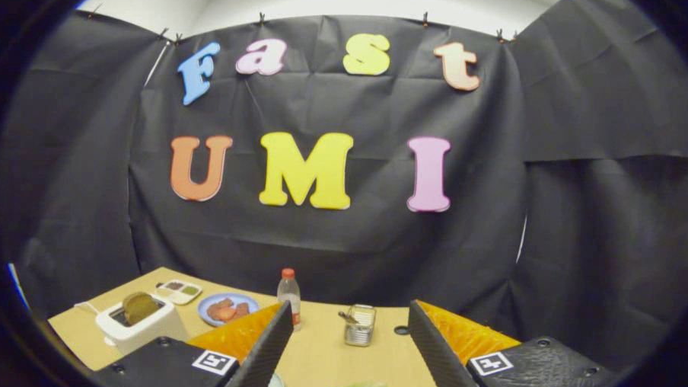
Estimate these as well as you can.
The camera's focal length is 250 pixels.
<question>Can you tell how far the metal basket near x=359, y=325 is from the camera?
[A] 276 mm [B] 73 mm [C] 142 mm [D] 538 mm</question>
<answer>D</answer>
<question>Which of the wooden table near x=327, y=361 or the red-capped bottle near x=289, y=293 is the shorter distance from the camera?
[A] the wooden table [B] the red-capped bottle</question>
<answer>A</answer>
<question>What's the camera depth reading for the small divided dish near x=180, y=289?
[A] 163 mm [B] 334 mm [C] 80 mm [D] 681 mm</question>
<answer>D</answer>
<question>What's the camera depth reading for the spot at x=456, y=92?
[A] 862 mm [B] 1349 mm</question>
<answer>A</answer>
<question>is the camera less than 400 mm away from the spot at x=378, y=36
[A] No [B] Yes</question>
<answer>A</answer>
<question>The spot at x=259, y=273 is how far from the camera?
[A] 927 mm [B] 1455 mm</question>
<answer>A</answer>
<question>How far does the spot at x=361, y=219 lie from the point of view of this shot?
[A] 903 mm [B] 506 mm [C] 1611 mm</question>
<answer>A</answer>
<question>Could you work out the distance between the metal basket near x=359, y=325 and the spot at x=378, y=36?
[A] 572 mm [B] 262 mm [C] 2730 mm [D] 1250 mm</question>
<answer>D</answer>
